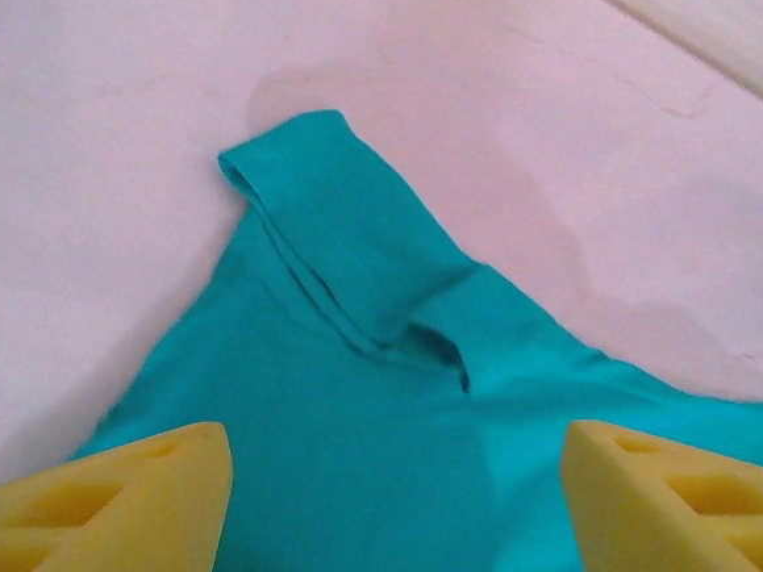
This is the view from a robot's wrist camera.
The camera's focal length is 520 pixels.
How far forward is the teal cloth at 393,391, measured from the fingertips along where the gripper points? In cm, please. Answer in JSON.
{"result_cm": 8.7}

